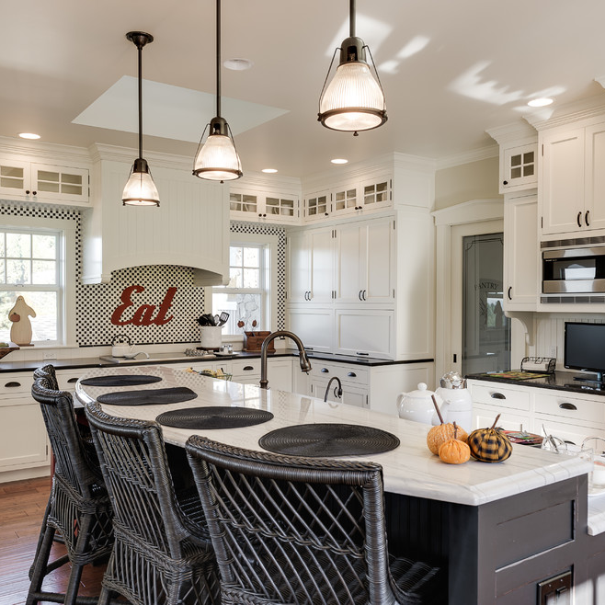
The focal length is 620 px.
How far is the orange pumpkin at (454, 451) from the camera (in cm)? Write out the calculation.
Edges: (438, 452), (470, 452)
Real size ≈ 7.9 cm
Size in pixels = 470 − 438 = 32 px
Depth = focal length × real size ÷ size in pixels = 620 × 7.9 ÷ 32 = 153.1 cm
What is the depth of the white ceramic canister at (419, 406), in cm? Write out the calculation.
Edges: (421, 382), (421, 422)
Real size ≈ 13.4 cm
Size in pixels = 422 − 382 = 40 px
Depth = focal length × real size ÷ size in pixels = 620 × 13.4 ÷ 40 = 207.7 cm
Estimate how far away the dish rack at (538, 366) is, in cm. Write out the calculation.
Edges: (520, 363), (555, 366)
Real size ≈ 25.0 cm
Size in pixels = √((555 − 520)² + (366 − 363)²) = 35 px
Depth = focal length × real size ÷ size in pixels = 620 × 25.0 ÷ 35 = 442.9 cm
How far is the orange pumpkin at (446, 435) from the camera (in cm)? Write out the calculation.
Edges: (427, 446), (463, 429)
Real size ≈ 10.2 cm
Size in pixels = √((463 − 427)² + (446 − 429)²) = 40 px
Depth = focal length × real size ÷ size in pixels = 620 × 10.2 ÷ 40 = 158.1 cm
